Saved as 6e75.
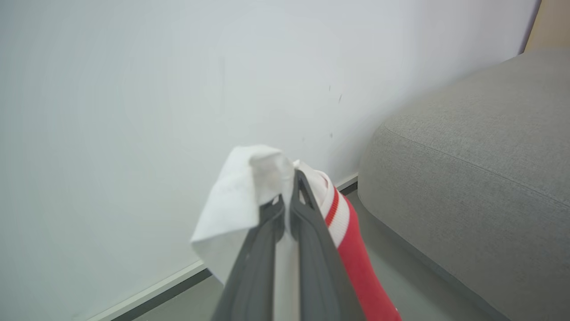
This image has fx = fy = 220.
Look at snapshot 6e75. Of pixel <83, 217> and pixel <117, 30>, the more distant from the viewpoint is pixel <83, 217>.
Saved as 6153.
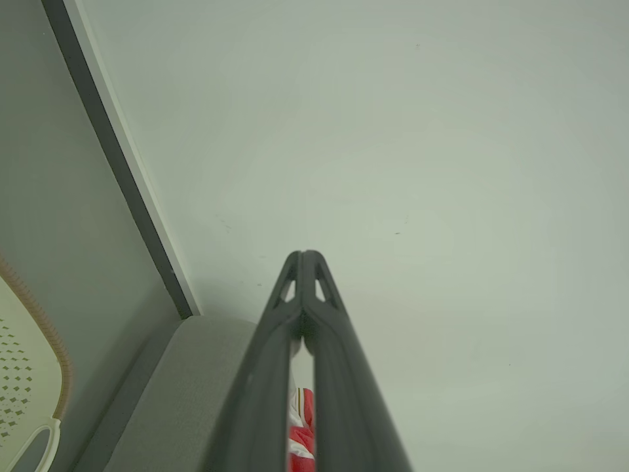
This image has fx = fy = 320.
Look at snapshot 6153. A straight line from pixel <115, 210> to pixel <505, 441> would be 131.4 centimetres long.
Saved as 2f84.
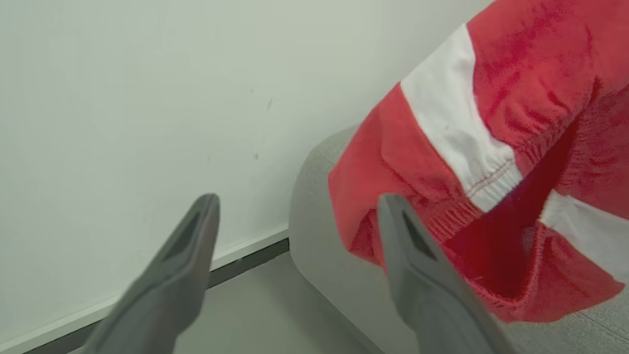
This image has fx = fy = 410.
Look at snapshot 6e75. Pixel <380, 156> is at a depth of 45.8 centimetres.
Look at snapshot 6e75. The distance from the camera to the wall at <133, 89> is 31.8 centimetres.
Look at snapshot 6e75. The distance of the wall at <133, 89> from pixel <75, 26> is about 9.8 centimetres.
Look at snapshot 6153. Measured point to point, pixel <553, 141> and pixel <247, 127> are 56.7 centimetres apart.
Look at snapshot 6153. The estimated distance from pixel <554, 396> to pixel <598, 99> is 77.3 centimetres.
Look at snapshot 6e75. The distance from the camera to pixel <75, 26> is 25.5 centimetres.
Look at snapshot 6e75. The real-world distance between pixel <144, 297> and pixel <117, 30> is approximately 53.5 centimetres.
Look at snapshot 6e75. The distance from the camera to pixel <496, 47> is 85.0 centimetres.
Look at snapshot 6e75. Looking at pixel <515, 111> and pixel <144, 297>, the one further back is pixel <144, 297>.
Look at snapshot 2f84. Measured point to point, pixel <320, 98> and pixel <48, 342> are 63.8 centimetres apart.
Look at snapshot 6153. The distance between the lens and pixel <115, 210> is 68.4 centimetres.
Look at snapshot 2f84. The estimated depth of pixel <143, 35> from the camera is 54.1 centimetres.
